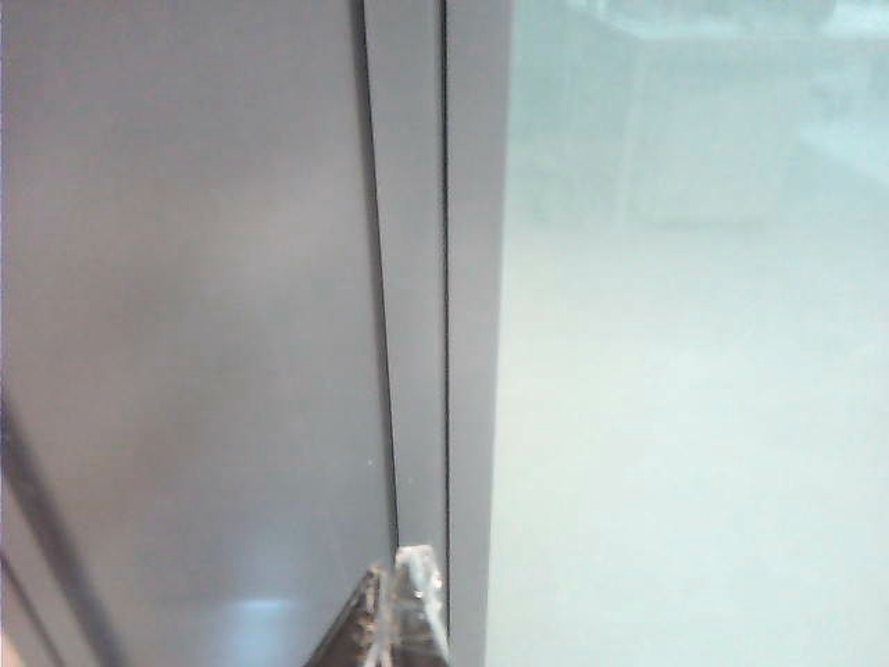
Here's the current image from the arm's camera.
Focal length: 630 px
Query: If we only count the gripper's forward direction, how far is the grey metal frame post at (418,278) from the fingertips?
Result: roughly 18.9 cm
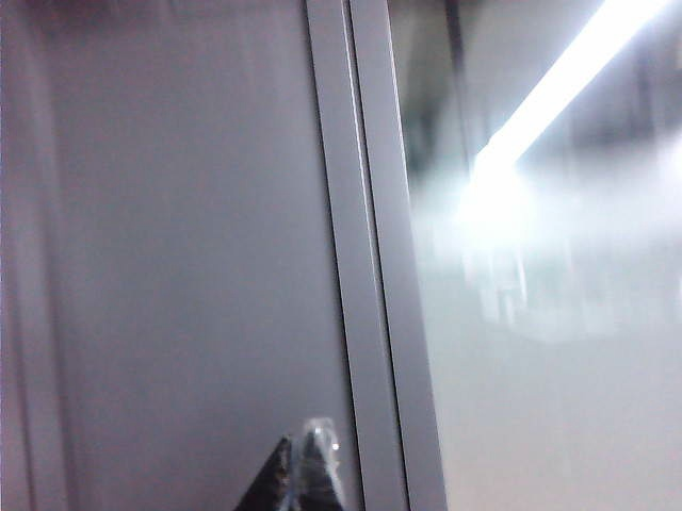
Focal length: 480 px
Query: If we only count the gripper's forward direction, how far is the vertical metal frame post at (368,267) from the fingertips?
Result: roughly 20.5 cm
